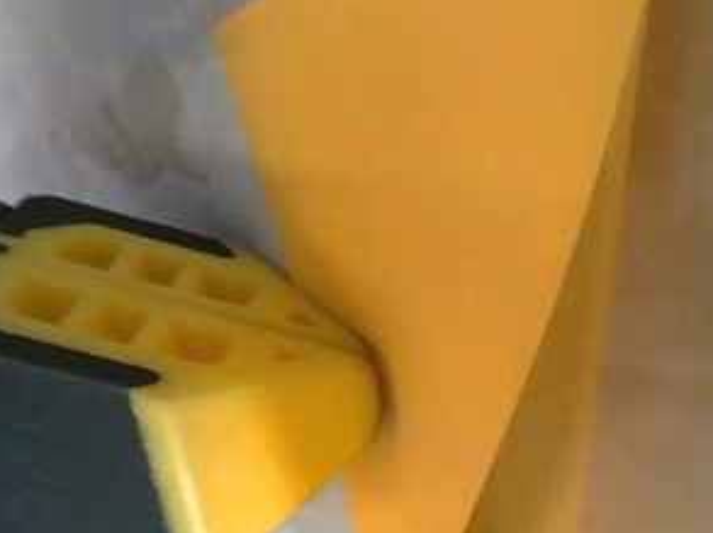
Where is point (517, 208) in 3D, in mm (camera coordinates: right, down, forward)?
(20, -7, 117)

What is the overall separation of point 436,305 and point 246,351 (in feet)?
0.096

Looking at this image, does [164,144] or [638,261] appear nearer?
[638,261]

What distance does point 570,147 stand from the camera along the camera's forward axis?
4.23 inches

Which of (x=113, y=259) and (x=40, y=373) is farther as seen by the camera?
(x=113, y=259)

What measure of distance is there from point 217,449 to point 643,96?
0.074 meters

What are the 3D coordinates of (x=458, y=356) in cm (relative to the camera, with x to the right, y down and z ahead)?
(1.4, 1.3, 13.5)

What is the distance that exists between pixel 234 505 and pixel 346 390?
0.024 meters

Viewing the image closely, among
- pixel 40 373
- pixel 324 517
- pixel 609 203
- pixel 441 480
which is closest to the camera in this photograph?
pixel 609 203

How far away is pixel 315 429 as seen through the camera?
0.144 metres

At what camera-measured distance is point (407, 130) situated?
12.9 centimetres

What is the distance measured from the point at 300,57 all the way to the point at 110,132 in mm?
82

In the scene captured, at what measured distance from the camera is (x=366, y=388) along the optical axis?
0.148 m

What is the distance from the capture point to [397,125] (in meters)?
0.130

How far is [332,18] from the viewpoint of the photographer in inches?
5.26

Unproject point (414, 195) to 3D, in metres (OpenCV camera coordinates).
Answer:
(0.008, -0.010, 0.131)

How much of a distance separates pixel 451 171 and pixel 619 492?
4.6 cm

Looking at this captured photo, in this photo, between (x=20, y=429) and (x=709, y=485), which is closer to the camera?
(x=709, y=485)

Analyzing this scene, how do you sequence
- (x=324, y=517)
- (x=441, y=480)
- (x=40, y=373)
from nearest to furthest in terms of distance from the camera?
(x=40, y=373), (x=441, y=480), (x=324, y=517)

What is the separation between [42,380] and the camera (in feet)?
0.422

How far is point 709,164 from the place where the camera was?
98 mm

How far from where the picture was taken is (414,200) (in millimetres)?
132

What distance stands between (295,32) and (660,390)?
72 mm
